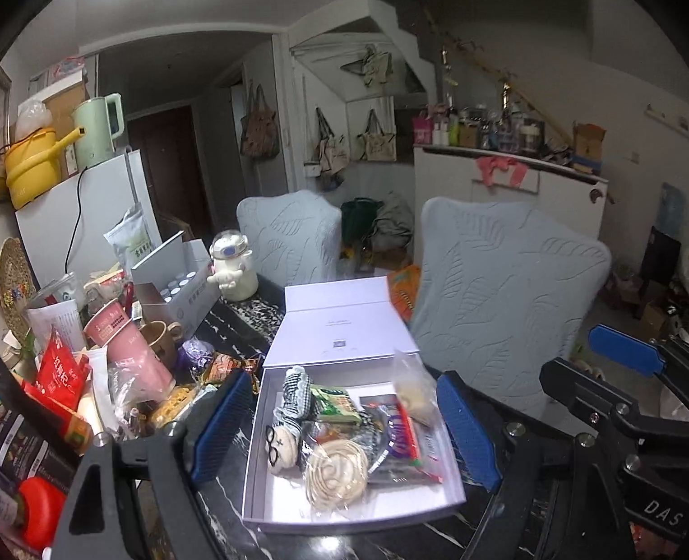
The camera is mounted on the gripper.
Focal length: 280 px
- how far away is the brown mug at (x=162, y=339) from the camera in this shot
Roughly is fine. Tell me briefly.
- I'd estimate 42 cm.
- Need the closer of the open white box at (x=257, y=447) and the green snack packet at (x=336, y=402) to the camera. Tell me briefly.
- The open white box is the nearer one.
- What depth does the camera see point (x=528, y=151) at? Roughly is fine. Tell me briefly.
- Roughly 120 cm.
